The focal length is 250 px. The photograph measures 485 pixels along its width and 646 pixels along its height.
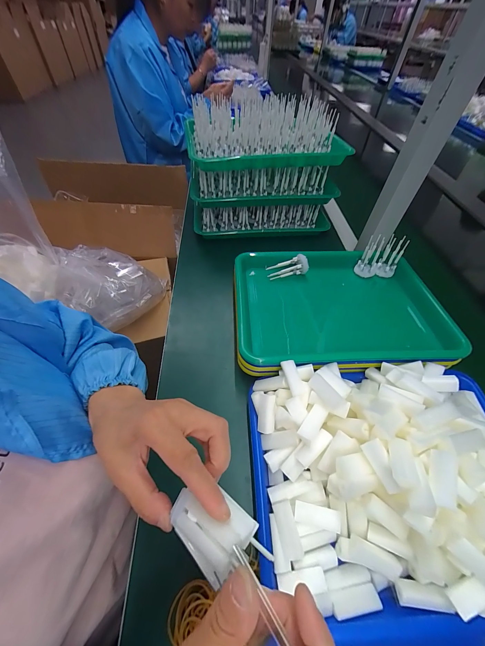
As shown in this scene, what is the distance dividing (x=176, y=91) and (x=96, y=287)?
0.931m

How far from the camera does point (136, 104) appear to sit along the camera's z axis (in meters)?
0.915

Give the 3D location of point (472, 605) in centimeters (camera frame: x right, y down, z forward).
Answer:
(19.1, 23.5, 20.6)

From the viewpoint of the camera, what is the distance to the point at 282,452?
0.291 metres

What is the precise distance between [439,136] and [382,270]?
0.209 metres

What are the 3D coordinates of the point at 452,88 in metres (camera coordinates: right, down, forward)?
(0.270, -0.301, 0.318)

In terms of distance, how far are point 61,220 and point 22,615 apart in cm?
96.5

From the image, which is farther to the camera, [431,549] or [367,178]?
[367,178]

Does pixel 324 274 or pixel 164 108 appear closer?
pixel 324 274

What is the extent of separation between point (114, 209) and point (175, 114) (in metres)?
0.487

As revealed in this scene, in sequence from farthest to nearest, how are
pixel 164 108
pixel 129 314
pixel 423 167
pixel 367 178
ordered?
pixel 367 178 → pixel 164 108 → pixel 129 314 → pixel 423 167

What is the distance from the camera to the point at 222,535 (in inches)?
6.32

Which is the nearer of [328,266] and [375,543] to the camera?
[375,543]

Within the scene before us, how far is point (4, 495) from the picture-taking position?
0.576ft

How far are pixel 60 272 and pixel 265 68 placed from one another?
2.491 metres

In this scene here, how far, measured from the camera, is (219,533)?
0.529 feet

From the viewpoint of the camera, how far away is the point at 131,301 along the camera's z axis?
627mm

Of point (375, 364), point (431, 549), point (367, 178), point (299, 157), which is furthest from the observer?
point (367, 178)

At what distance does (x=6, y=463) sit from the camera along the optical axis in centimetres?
18.2

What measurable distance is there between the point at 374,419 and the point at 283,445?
4.21 inches

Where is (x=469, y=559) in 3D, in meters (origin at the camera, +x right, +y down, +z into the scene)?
(0.192, 0.200, 0.209)

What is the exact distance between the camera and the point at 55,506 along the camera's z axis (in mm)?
198

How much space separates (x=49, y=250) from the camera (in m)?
0.579
